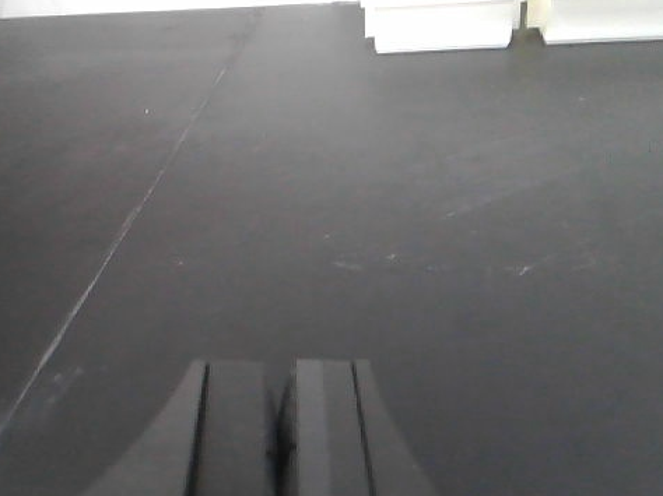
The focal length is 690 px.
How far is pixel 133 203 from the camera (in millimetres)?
474

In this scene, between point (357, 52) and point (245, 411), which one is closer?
point (245, 411)

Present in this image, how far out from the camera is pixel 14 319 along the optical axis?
0.372 m

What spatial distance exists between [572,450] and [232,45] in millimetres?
612

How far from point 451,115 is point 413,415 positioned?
323mm

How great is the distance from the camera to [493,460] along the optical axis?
276 millimetres

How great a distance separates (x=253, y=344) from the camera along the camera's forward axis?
0.341m

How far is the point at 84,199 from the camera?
1.594 ft

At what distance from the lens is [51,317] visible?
371 millimetres

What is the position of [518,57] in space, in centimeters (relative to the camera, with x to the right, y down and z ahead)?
(17.2, -17.7, 65.4)

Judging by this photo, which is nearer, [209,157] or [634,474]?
[634,474]

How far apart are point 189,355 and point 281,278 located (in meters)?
0.074

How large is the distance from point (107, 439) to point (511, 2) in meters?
0.539

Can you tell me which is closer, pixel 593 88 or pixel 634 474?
pixel 634 474

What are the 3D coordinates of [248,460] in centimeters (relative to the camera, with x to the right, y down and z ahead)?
(-1.1, 2.7, 8.8)

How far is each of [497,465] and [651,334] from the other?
109 millimetres

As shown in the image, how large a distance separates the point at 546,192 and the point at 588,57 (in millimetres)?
253

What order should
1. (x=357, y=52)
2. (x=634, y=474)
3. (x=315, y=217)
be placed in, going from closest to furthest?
(x=634, y=474) → (x=315, y=217) → (x=357, y=52)

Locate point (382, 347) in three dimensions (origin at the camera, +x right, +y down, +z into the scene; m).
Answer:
(0.024, 0.047, 0.334)

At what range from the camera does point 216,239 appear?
427 millimetres

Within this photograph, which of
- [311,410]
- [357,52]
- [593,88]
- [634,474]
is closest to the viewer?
[311,410]

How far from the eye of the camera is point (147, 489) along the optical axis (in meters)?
0.078

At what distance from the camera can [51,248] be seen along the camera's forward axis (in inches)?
17.02
